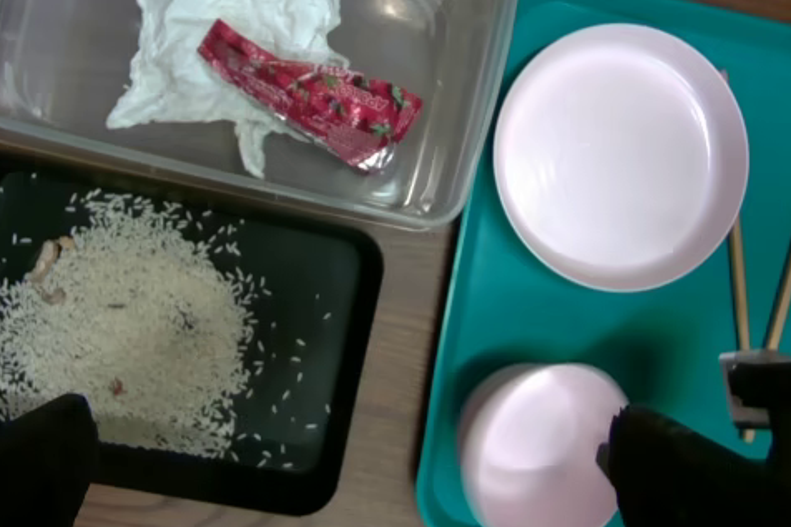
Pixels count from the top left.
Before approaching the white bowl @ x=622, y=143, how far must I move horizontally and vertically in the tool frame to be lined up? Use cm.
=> 19.4 cm to the right and 4.0 cm down.
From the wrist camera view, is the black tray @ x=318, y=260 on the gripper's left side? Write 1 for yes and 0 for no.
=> 1
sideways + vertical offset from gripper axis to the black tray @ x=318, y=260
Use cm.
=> 2.6 cm to the left and 10.9 cm down.
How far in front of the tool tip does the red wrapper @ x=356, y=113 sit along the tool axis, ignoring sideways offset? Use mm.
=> ~266 mm.
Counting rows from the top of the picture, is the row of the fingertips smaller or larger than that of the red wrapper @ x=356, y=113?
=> Larger.
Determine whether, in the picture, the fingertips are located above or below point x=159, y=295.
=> Below.
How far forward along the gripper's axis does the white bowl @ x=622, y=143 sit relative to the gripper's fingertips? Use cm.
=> ~31.0 cm.
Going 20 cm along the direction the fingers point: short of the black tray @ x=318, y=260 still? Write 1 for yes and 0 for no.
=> 1
